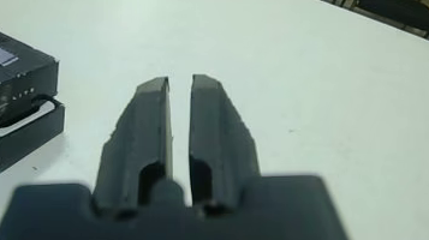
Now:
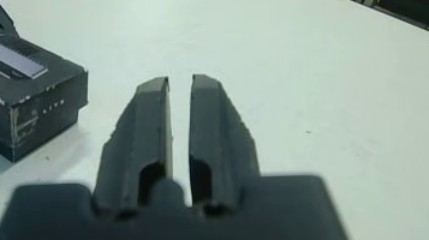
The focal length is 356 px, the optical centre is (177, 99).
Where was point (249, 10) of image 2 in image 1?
[231, 14]
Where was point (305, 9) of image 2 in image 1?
[286, 12]
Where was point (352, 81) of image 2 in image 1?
[333, 81]
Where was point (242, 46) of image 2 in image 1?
[225, 50]
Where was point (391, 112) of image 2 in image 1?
[370, 110]
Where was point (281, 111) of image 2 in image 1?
[265, 112]
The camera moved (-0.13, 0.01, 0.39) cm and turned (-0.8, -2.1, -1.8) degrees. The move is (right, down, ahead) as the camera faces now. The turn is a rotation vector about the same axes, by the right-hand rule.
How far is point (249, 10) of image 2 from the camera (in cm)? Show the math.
Match in image 1: (231, 14)
Lens distortion: small
Without the rotation = (231, 14) rotated by (0.8, 2.1, 1.8) degrees = (247, 10)
Disparity in x = 247 − 249 = -2 px, too small to triangulate
Depth by eye ≈ 44.5 cm
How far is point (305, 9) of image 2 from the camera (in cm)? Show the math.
Match in image 1: (286, 12)
Lens distortion: small
Without the rotation = (286, 12) rotated by (0.8, 2.1, 1.8) degrees = (304, 9)
Disparity in x = 304 − 305 = -1 px, too small to triangulate
Depth by eye ≈ 49.5 cm
